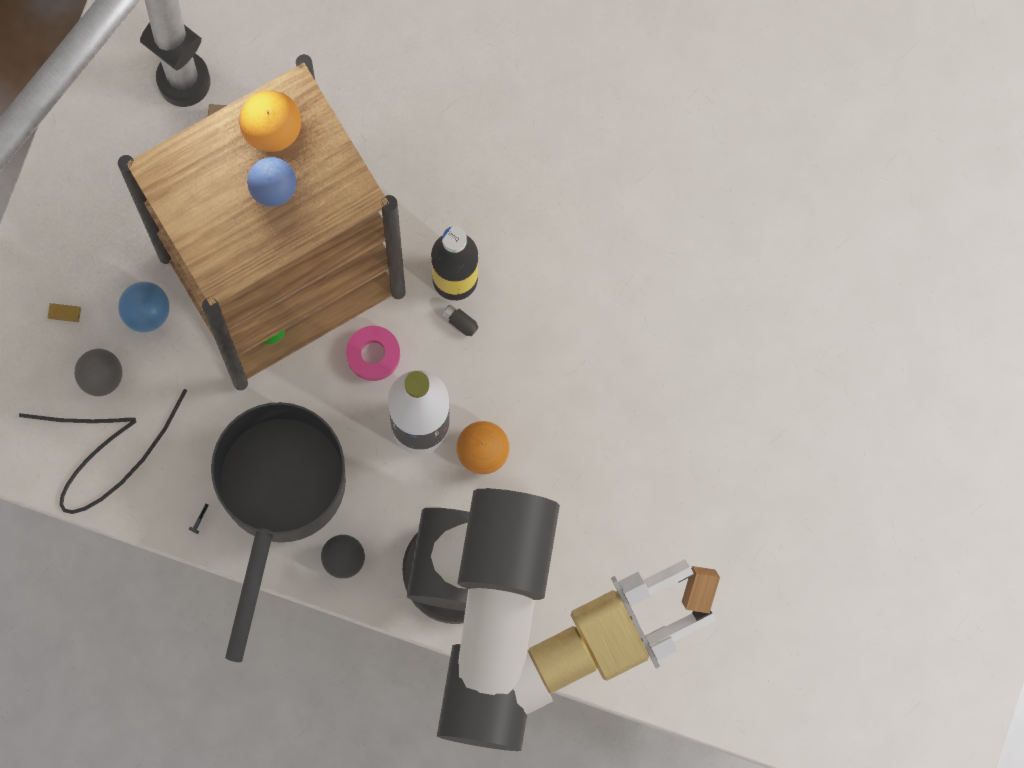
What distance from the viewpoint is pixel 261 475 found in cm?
396.1

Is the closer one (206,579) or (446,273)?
(446,273)

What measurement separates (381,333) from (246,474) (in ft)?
0.83

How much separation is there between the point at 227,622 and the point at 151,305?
1049 millimetres

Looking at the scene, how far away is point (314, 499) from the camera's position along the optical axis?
395.6 centimetres

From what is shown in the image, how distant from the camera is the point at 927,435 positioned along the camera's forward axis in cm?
398.8

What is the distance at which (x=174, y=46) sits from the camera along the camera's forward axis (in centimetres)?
384.0

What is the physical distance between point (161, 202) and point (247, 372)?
48.7 cm

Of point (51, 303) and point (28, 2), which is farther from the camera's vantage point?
point (28, 2)

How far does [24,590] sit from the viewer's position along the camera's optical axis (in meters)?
4.88

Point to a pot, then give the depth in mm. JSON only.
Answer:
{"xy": [275, 488], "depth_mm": 3958}

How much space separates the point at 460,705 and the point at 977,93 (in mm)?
1111

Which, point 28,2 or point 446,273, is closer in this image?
point 446,273

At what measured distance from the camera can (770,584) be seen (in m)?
3.95

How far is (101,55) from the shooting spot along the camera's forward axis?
4.07m

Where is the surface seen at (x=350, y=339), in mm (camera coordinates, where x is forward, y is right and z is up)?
(3981, -211, 58)

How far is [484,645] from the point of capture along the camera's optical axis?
11.899 ft

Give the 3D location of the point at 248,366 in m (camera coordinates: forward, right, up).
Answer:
(3.980, -0.344, 0.023)
